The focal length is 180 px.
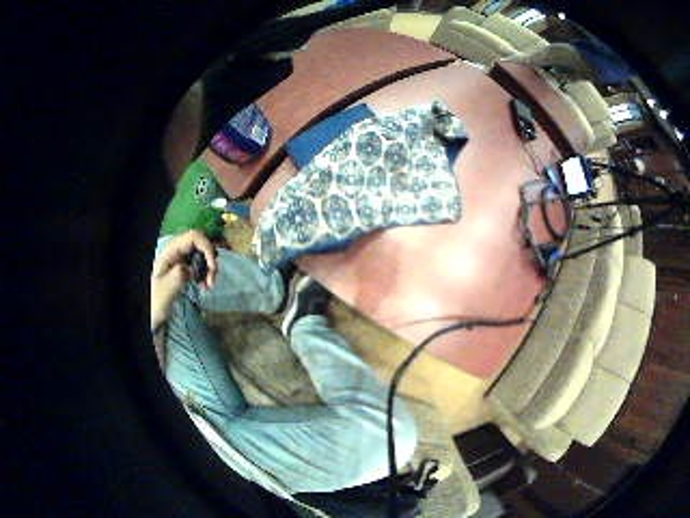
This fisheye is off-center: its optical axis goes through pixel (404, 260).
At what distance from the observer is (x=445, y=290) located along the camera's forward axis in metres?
0.29

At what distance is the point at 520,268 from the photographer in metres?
0.31

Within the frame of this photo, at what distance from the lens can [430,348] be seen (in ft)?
0.94

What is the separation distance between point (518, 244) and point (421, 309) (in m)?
0.23

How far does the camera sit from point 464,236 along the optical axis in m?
0.30

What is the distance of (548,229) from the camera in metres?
0.32

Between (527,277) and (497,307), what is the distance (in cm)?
9.5

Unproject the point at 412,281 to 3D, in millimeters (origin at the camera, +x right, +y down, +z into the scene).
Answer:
(14, 33, 288)

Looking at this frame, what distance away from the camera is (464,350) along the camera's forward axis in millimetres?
287

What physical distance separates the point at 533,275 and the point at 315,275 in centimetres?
42.3

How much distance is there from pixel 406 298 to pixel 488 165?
319 mm

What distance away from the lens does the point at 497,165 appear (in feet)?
1.03

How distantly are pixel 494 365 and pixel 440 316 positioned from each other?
17.4 centimetres

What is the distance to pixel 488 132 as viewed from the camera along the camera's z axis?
32.1cm

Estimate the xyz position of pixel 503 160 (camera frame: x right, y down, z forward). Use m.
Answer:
(0.224, -0.228, 0.317)

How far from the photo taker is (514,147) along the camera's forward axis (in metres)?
0.33

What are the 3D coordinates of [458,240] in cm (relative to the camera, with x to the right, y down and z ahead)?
(9.3, -3.6, 29.8)

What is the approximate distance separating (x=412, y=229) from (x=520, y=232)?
22.7 centimetres
